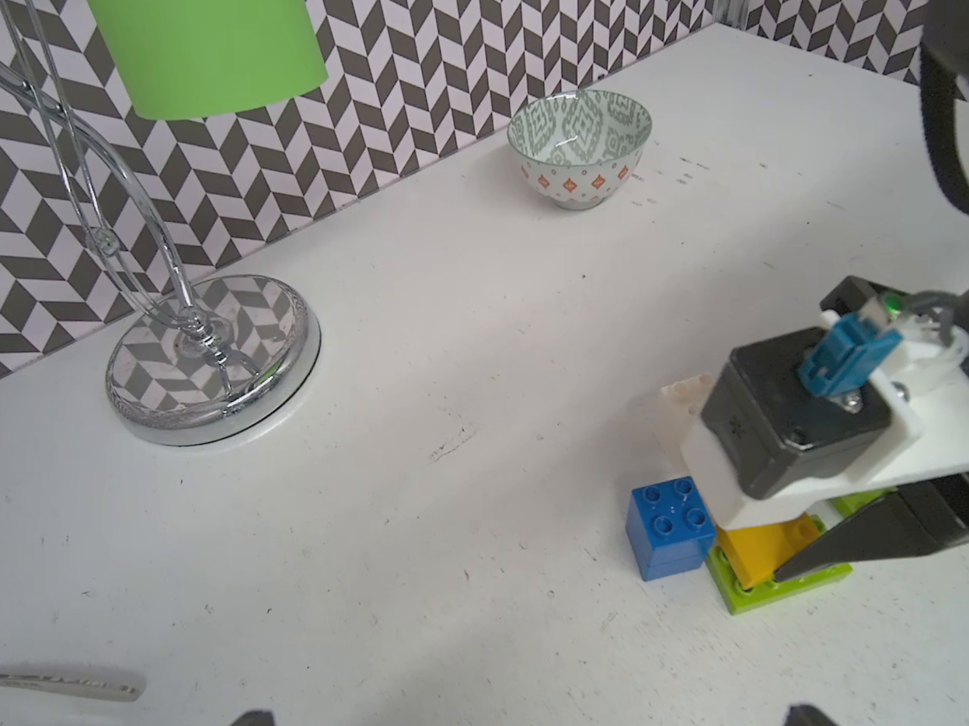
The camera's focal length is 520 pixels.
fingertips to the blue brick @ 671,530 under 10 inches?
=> yes
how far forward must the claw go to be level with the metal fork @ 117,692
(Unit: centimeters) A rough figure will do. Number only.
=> 11
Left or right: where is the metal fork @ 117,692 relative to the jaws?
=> left
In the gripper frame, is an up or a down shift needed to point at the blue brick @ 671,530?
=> down
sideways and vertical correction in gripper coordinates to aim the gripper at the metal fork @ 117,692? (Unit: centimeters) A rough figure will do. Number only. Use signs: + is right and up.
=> (-18, -14)
